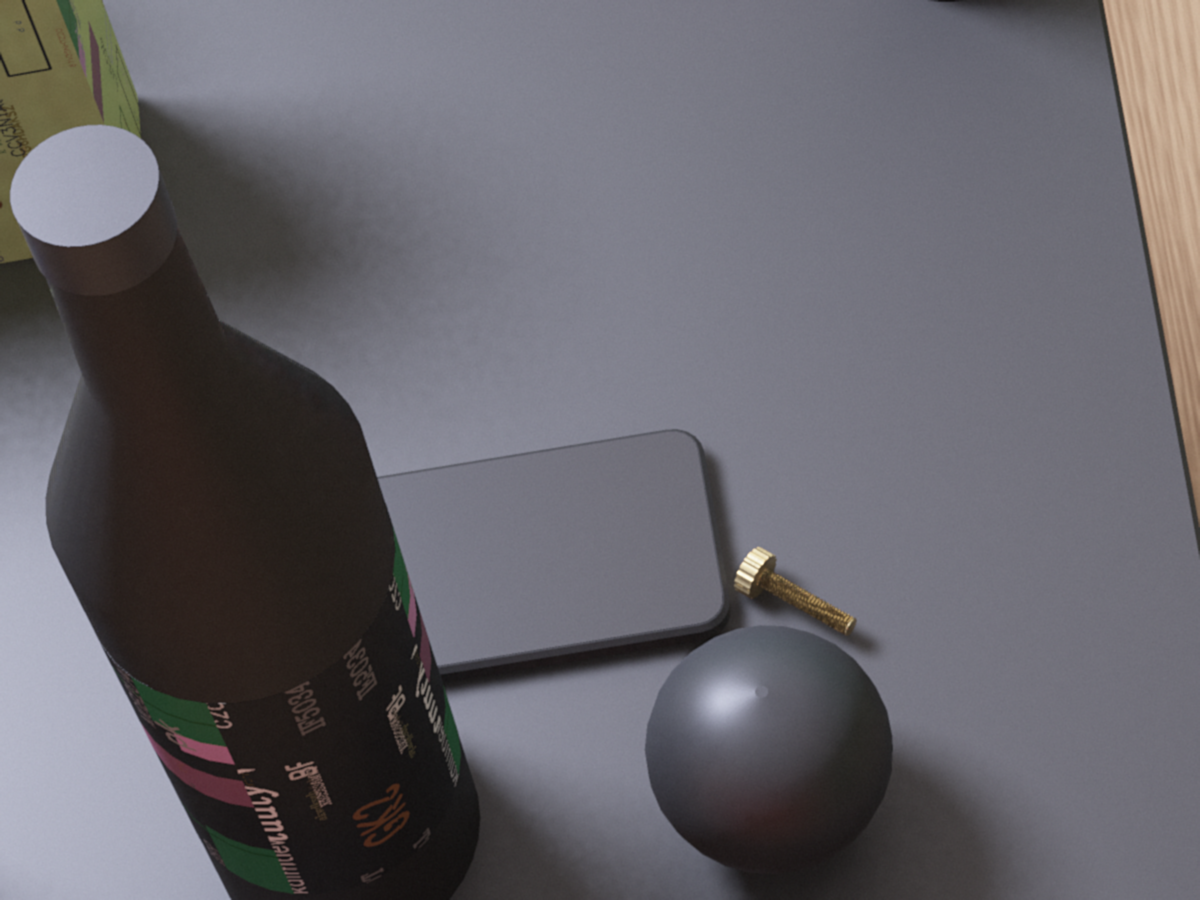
The bottle at [238, 560] vs the bolt at [766, 578], which is nearer the lens?

The bottle.

Check whether the width of the ball at [769, 749] is under 0.1 m. Write 1 for yes and 0 for no.

1

Between the bottle at [238, 560] and the ball at [769, 749], what's the distance? Round it.

0.18 m.

Need depth of the ball at [769, 749] from the camera. Round it.

0.79 m.

